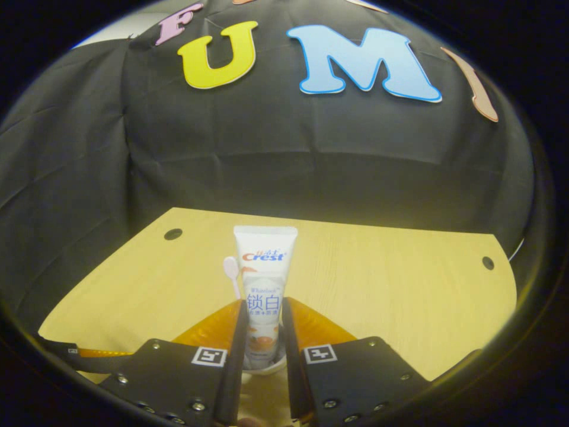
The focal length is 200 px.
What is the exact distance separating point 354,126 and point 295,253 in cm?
35.7

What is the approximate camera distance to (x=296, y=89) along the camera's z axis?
0.390m

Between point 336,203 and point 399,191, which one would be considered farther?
point 336,203

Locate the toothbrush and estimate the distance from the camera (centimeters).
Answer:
[231,270], 14.1 centimeters

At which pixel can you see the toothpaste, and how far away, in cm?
(264, 279), 12.4 cm

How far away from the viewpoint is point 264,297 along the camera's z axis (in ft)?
0.405

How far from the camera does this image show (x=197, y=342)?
0.072m

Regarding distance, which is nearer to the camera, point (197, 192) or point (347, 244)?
point (347, 244)

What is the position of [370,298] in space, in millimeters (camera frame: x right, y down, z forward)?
(142, 150, 256)

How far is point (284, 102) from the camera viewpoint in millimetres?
417

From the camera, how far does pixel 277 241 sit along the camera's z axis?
0.418 feet

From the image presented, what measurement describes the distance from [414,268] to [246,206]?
0.500 meters

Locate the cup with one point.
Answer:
(267, 369)

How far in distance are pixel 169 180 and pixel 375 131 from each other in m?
0.697

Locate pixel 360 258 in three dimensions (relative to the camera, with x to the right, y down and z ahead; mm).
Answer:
(150, 98, 344)

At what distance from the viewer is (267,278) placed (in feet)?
0.409

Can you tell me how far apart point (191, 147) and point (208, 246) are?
0.387 metres

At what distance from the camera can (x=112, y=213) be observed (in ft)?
1.869

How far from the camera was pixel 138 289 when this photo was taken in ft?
0.840

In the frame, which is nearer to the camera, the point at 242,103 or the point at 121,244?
the point at 242,103
